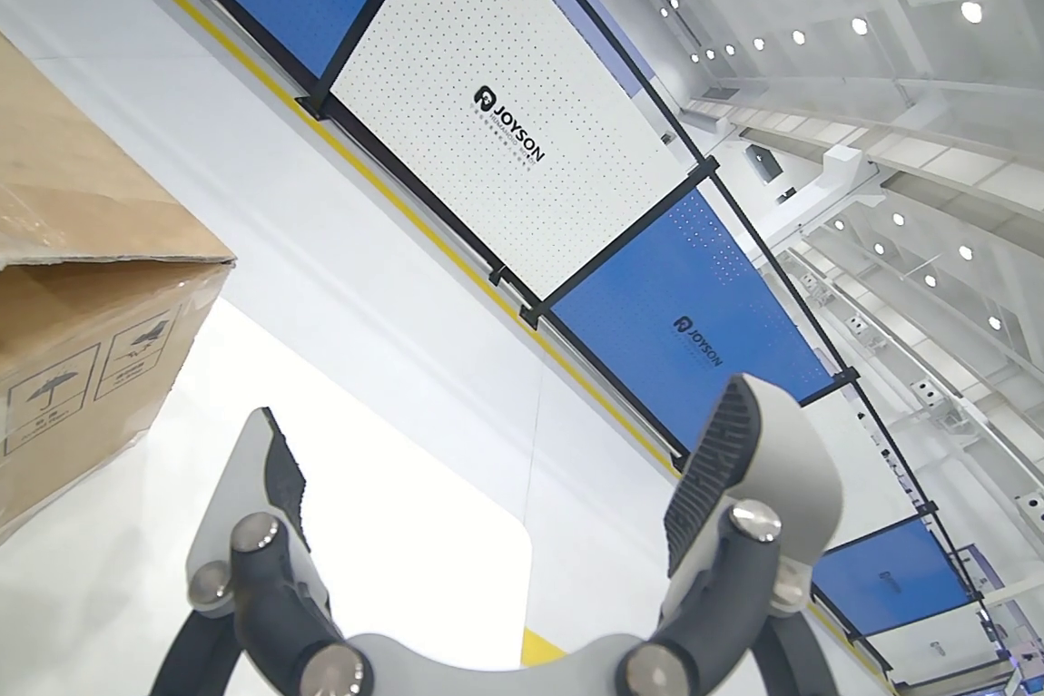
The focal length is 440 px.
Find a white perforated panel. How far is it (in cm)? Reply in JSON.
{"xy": [512, 108], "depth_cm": 170.6}
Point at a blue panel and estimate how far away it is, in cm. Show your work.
Position in the image: (702, 317)
Opposite edges: (622, 393), (767, 287)
Apparent span = sqrt((767 - 622)**2 + (393 - 287)**2) = 180 px
Physical span ~ 99.3 cm
Depth = focal length * physical span / apparent span = 440 * 99.3 / 180 = 242.7 cm
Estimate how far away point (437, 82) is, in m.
1.694
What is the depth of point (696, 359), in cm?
249.4
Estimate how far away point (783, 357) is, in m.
2.394
